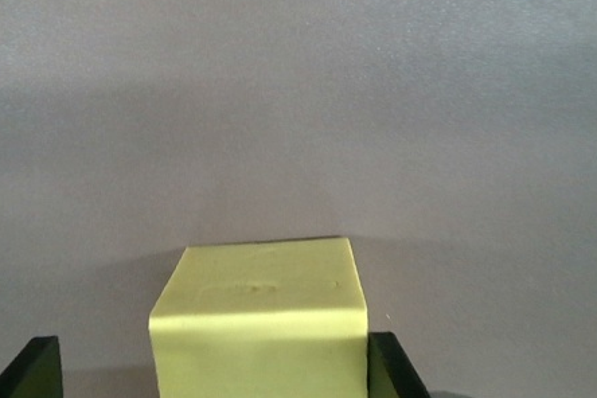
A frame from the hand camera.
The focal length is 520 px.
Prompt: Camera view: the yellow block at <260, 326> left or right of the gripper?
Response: The yellow block at <260, 326>? right.

